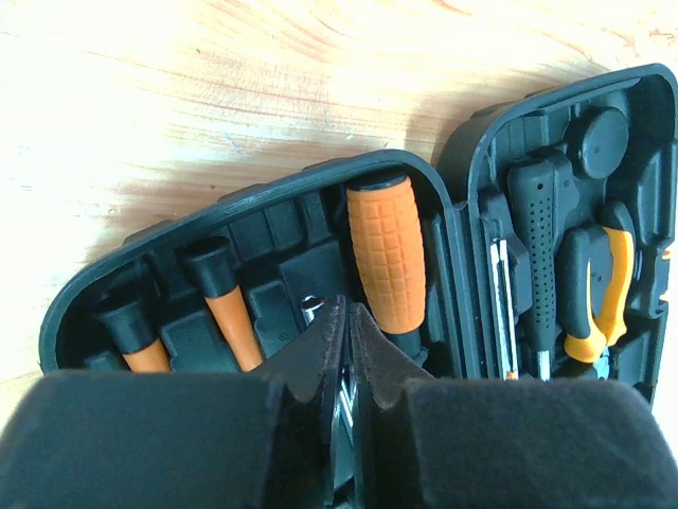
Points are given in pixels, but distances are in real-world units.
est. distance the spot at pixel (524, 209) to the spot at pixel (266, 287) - 0.121 meters.
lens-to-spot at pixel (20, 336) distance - 0.140 meters.
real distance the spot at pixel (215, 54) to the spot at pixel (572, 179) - 0.163 meters.
